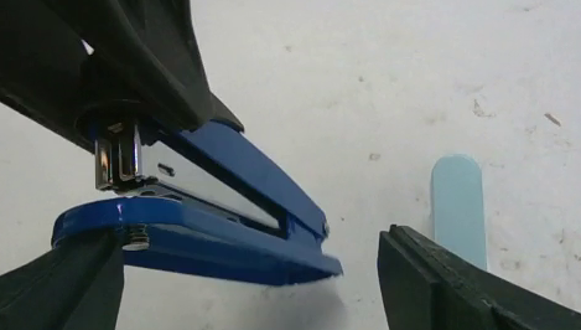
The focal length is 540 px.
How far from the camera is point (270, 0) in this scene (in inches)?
18.95

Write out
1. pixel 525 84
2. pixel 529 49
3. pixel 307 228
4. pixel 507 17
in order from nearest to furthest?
pixel 307 228 < pixel 525 84 < pixel 529 49 < pixel 507 17

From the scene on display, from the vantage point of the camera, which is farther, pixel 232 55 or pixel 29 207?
pixel 232 55

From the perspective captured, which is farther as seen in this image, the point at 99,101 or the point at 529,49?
the point at 529,49

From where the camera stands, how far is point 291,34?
0.44m

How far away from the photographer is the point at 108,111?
146mm

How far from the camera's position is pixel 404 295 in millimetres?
134

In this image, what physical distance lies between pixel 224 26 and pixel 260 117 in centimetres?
12.9

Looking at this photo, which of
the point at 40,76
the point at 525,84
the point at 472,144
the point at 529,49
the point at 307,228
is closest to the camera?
the point at 40,76

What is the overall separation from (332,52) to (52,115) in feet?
0.96

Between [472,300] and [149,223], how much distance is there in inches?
3.00

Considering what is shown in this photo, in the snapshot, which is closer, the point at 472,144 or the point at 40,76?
the point at 40,76

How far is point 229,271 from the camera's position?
0.570 feet

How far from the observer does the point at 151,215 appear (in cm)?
13.1

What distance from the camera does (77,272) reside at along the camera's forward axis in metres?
0.11

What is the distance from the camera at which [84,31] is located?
0.12 m

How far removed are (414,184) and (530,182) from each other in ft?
0.20

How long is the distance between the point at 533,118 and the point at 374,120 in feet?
0.31

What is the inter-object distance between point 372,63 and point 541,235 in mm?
175

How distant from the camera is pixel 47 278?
0.322ft

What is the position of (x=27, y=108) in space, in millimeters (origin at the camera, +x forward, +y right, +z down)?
(141, -71, -15)

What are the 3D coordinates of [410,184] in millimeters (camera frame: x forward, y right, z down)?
(312, 68, 11)

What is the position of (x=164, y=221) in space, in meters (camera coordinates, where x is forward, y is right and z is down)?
(0.132, -0.032, 0.014)
